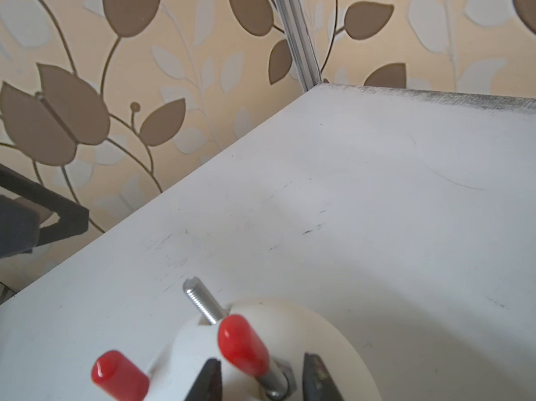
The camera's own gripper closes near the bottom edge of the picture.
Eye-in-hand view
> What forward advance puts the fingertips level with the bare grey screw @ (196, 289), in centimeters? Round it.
3 centimeters.
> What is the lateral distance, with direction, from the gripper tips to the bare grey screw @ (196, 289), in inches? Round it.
Left: 1 inch.
